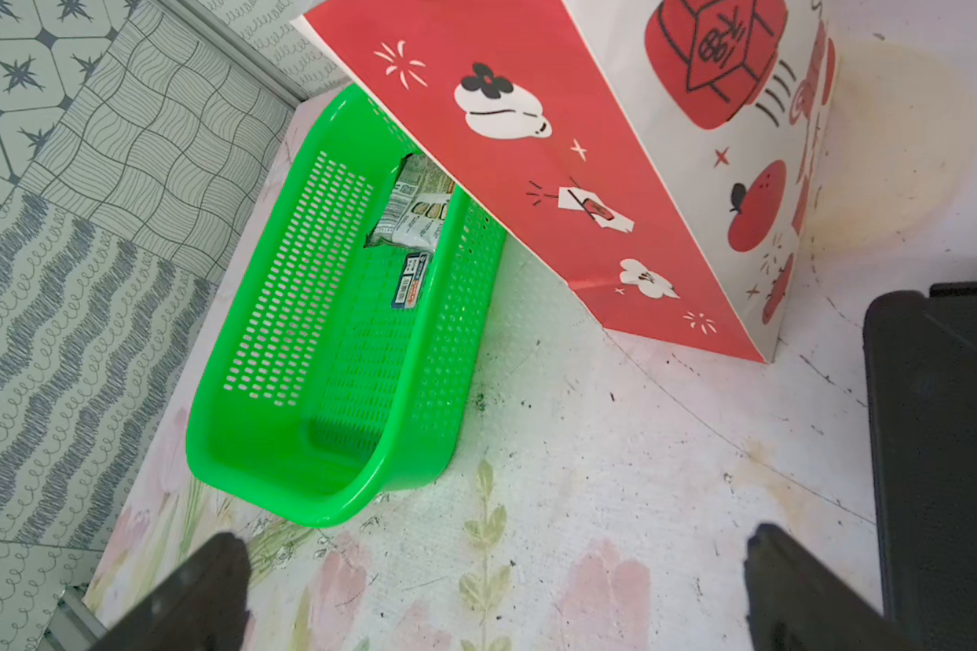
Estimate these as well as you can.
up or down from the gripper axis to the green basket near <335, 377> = Down.
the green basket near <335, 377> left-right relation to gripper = Left.
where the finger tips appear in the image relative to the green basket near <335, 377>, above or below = Below.
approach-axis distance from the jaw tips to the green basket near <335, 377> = 34.6cm.
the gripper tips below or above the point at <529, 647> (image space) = Above.
